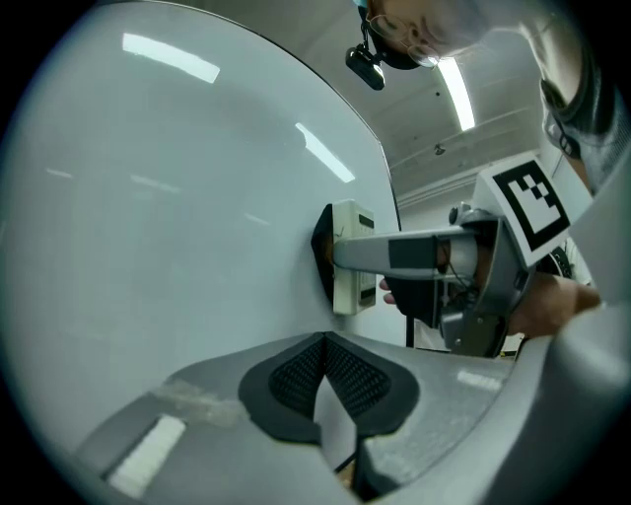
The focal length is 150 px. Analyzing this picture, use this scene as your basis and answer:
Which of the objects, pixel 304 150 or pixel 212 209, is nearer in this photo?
pixel 212 209

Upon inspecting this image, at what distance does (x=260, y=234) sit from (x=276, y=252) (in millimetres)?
22

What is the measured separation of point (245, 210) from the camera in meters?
0.117

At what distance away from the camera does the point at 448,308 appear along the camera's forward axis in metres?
0.095

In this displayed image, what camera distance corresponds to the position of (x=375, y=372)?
0.184 ft

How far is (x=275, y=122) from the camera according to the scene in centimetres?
14.8

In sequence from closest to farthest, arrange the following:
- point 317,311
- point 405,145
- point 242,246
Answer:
1. point 242,246
2. point 317,311
3. point 405,145

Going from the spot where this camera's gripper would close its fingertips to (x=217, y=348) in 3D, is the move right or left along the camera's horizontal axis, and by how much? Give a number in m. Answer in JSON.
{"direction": "left", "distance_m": 0.079}

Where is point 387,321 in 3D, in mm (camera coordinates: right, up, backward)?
(138, -130, -259)

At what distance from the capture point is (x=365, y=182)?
0.948 feet

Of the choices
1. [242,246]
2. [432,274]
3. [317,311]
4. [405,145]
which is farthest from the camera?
[405,145]

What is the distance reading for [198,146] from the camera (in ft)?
0.295

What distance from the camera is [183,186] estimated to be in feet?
0.274

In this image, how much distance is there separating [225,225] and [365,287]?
0.138 meters

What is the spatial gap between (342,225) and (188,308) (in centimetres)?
13.9

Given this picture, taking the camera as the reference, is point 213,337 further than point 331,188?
No

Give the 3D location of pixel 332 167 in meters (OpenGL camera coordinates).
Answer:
(0.025, 0.137, -0.213)

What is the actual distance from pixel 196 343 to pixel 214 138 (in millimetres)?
168

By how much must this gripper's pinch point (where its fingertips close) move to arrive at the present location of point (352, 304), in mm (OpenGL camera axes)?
(25, 7, -22)

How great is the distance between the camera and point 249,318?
10.6cm

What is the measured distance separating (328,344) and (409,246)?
0.087 meters

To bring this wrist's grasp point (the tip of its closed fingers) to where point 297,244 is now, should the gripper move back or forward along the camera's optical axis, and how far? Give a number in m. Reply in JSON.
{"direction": "forward", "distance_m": 0.037}

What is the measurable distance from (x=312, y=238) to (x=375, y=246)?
0.067 metres

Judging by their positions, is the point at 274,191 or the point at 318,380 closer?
the point at 318,380

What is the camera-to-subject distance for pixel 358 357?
67 mm

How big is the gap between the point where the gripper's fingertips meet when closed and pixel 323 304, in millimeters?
47

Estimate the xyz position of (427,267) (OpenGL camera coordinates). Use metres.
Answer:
(0.071, -0.009, -0.082)
